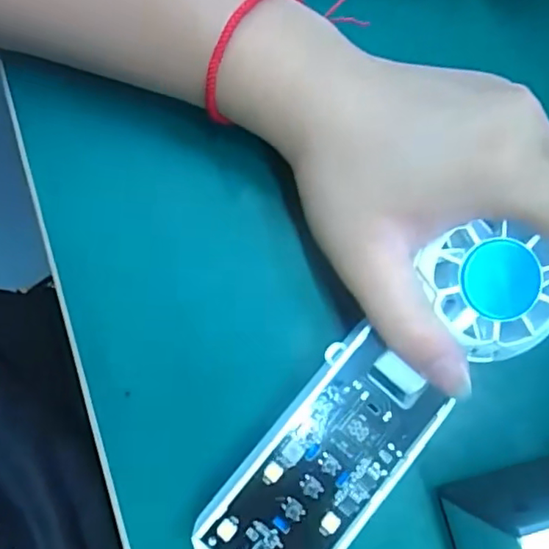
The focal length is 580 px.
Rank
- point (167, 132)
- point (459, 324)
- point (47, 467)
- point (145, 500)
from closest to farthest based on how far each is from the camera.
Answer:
point (459, 324)
point (145, 500)
point (167, 132)
point (47, 467)

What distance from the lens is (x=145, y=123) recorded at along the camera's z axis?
0.27 meters

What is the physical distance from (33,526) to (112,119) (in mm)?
207

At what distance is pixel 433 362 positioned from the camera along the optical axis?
0.20 metres

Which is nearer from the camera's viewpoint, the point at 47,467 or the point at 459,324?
the point at 459,324

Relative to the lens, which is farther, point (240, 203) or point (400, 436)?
point (240, 203)

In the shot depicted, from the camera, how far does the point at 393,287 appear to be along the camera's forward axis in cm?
19.9

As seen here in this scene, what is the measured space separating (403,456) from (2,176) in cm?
115.1

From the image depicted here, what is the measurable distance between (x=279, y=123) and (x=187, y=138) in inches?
2.42

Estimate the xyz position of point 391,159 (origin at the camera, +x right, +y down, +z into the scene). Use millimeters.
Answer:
(41, -41, 202)

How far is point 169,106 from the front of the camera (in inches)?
10.34

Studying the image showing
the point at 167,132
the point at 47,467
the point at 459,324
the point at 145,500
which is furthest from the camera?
the point at 47,467

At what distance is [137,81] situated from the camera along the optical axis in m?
0.26

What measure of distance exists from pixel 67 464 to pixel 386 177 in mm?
249

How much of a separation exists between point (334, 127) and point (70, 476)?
247 millimetres

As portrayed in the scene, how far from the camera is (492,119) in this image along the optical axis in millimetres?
192

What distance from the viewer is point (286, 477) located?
21.7 centimetres

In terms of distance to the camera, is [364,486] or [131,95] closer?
[364,486]

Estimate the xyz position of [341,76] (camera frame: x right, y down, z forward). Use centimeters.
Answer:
(2.6, -7.7, 21.8)

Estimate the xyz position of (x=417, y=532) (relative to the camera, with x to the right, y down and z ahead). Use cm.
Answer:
(5.8, 10.4, 24.2)

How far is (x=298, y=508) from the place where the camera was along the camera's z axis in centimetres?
21.7

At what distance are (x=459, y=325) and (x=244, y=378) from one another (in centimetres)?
9.6

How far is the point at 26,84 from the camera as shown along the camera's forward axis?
27.8 centimetres
